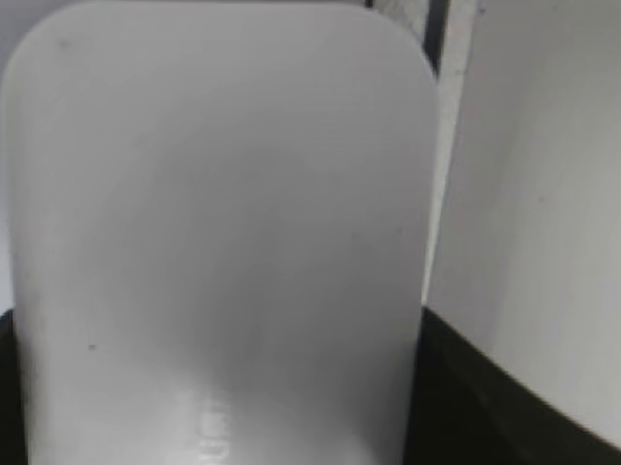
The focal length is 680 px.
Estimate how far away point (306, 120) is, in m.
0.092
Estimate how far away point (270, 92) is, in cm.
9.1
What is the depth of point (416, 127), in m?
0.094
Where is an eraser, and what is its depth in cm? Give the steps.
Position in the image: (218, 219)
Edge pixels: (14, 284), (420, 284)
Span in pixels = 420 - 14 = 406 px
True span ≈ 5.9 cm
Distance from the camera = focal length * true span / span in pixels = 680 * 5.9 / 406 = 9.9 cm
